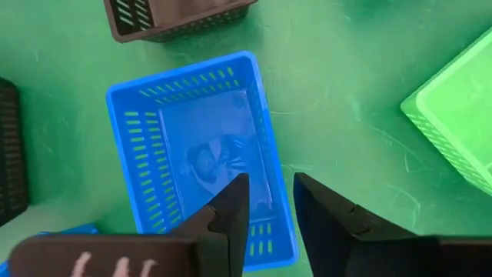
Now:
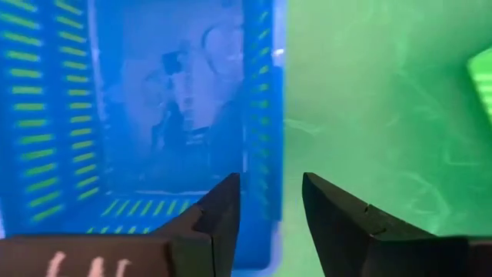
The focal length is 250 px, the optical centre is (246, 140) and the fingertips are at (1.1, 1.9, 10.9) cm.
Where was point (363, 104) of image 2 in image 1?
[339, 145]
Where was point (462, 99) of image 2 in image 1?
[409, 128]
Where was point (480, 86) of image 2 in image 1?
[411, 120]
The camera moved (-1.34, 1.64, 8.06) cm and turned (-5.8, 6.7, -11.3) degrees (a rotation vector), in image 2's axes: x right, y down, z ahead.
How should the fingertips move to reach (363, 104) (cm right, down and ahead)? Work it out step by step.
Match in image 1: (339, 145)
Lens distortion: small
Corrected for the turn = (339, 145) rotated by (5.8, -6.7, 11.3) degrees = (307, 135)
Shift in x = 307 - 363 = -56 px
Pixels from centre = 307 - 246 = 61 px
Depth = (focal length * move right - pixels from centre * move ahead) / shift = (250 * (-1.34) - 61 * 8.06) / (-56) = (-335 - 491.66) / (-56) = -826.66 / (-56) = 14.8 cm
Right of the camera = (x - centre x) * depth / focal length = (363 - 246) * 14.8 / 250 = 6.9 cm
Down from the camera = (y - centre y) * depth / focal length = (104 - 140) * 14.8 / 250 = -2.1 cm
Offset = (right, down, depth) - fingertips = (6.9, -2.1, 14.8) - (1.1, 1.9, 10.9) = (5.8, -4.0, 3.9) cm
Would the fingertips close on that exact spot? no
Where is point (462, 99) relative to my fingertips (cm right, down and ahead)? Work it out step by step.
Match in image 1: (409, 128)
Lens distortion: small
Corrected for the turn = (409, 128) rotated by (5.8, -6.7, 11.3) degrees = (372, 132)
Shift in x = 372 - 462 = -90 px
Pixels from centre = 372 - 246 = 126 px
Depth = (focal length * move right - pixels from centre * move ahead) / shift = (250 * (-1.34) - 126 * 8.06) / (-90) = (-335 - 1015.56) / (-90) = -1350.56 / (-90) = 15.0 cm
Right of the camera ~ 13.1 cm
Down from the camera ~ -2.5 cm
Offset = (right, down, depth) - fingertips = (13.1, -2.5, 15.0) - (1.1, 1.9, 10.9) = (12.0, -4.4, 4.1) cm
Would the fingertips close on that exact spot? no
